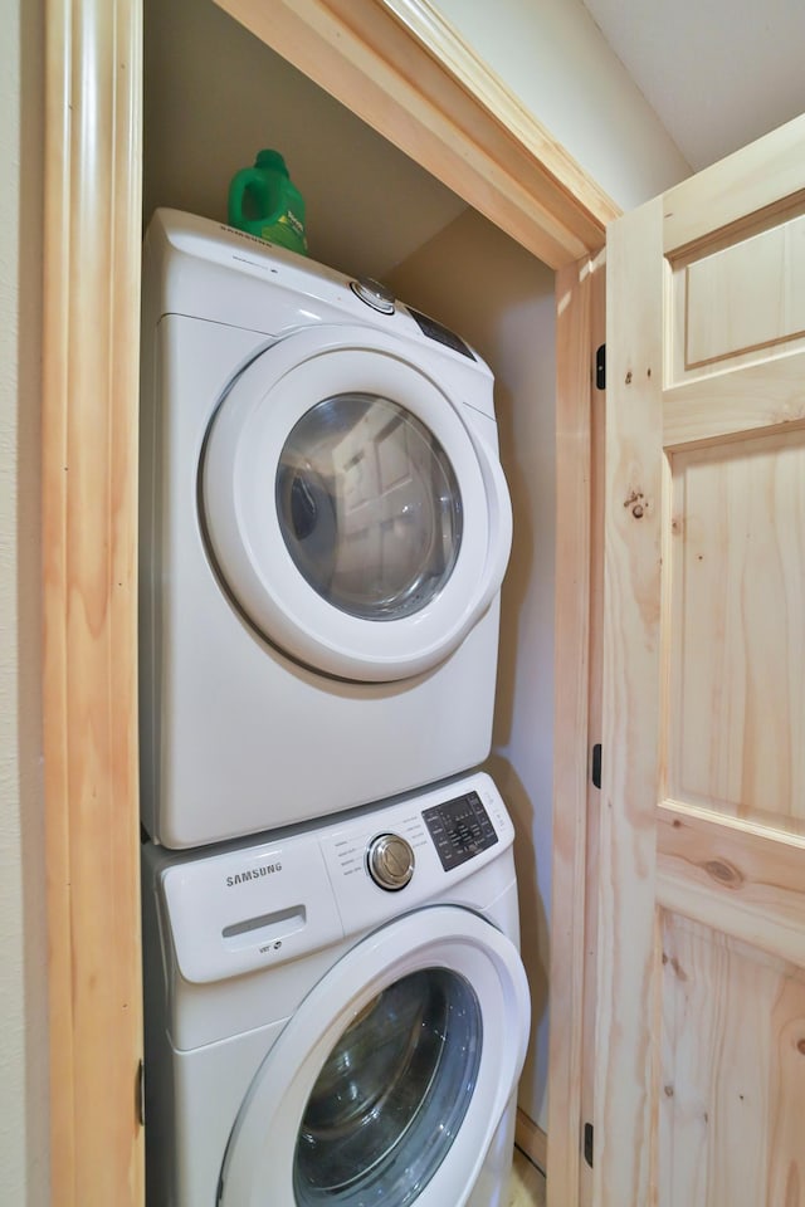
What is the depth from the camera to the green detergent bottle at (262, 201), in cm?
81.5
